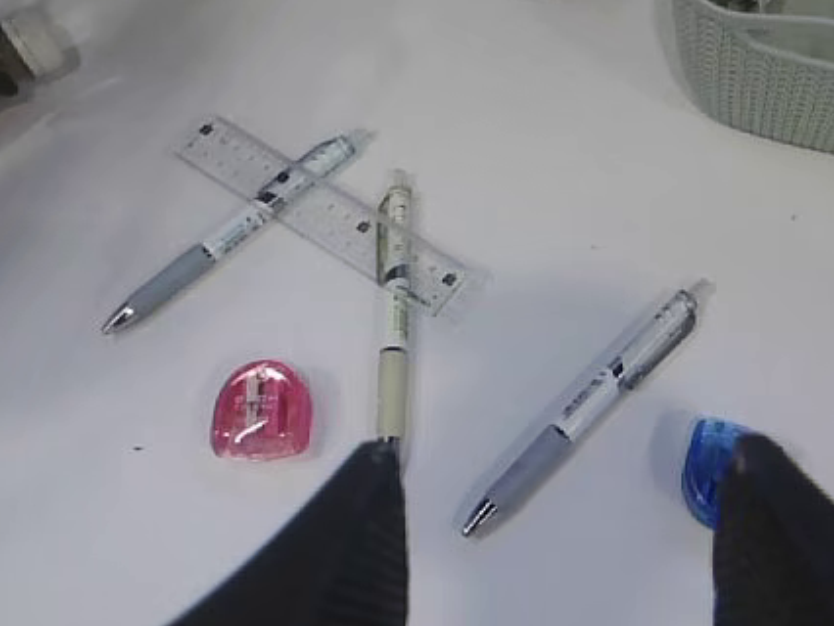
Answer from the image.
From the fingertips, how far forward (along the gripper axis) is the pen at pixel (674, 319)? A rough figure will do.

roughly 27 cm

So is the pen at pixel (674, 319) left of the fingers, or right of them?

right

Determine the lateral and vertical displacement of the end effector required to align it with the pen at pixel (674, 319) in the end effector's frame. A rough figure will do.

right by 6 cm and down by 12 cm

